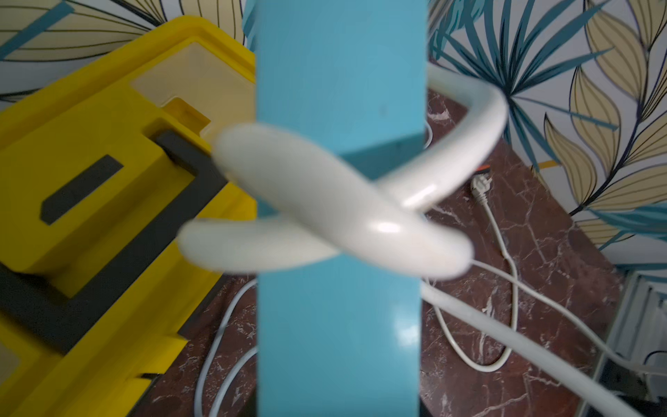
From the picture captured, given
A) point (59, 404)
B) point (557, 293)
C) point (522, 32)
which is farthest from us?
point (522, 32)

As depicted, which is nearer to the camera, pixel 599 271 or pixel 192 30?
pixel 192 30

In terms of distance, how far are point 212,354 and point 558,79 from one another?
76.8cm

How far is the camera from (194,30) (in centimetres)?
21.1

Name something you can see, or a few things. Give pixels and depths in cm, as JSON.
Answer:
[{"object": "blue strip", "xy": [335, 72], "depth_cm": 4.8}, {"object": "toolbox", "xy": [90, 145], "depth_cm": 15.7}]

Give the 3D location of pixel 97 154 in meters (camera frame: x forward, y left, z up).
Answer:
(0.156, 0.157, 0.034)

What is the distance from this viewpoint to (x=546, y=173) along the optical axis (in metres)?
0.57

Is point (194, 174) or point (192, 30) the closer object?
point (194, 174)

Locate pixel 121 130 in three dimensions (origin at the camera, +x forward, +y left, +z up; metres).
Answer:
(0.165, 0.150, 0.051)

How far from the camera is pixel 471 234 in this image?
445 millimetres

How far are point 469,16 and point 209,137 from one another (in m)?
0.68

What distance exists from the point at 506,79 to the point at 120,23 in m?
0.72

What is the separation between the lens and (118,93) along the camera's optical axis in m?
0.17

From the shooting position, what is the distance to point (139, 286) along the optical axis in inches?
5.35

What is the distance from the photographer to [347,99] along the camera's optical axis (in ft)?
0.16

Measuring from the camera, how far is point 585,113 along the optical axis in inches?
18.78

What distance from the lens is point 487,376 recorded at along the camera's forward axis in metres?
0.36

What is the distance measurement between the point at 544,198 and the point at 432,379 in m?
0.47
